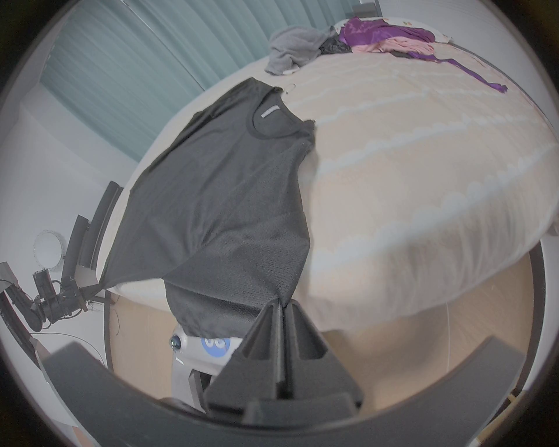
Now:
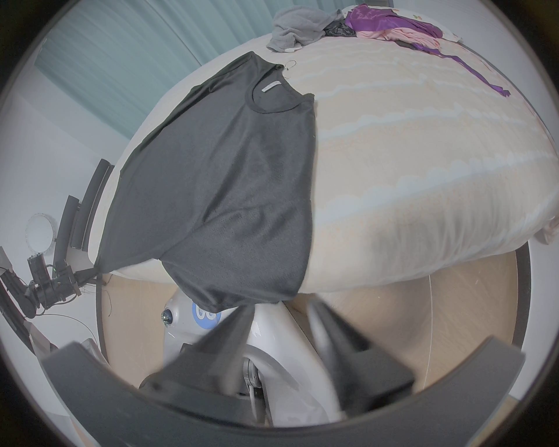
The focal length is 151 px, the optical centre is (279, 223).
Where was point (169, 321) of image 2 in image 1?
[178, 347]
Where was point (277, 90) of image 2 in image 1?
[276, 115]
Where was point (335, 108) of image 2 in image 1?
[339, 132]
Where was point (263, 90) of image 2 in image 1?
[262, 115]
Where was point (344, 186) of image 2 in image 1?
[355, 225]
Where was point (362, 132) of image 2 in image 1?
[370, 159]
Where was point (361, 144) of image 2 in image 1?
[370, 173]
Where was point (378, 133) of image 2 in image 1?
[388, 158]
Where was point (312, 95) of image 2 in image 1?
[312, 121]
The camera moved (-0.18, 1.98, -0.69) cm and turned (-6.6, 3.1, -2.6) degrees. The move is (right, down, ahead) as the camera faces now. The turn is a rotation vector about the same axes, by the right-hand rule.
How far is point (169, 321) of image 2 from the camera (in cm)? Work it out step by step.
In image 1: (178, 347)
Lens distortion: too large to triangulate
Depth by eye: about 30.4 cm
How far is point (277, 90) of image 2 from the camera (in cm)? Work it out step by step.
In image 1: (276, 115)
Lens distortion: too large to triangulate
Depth by eye: about 17.9 cm
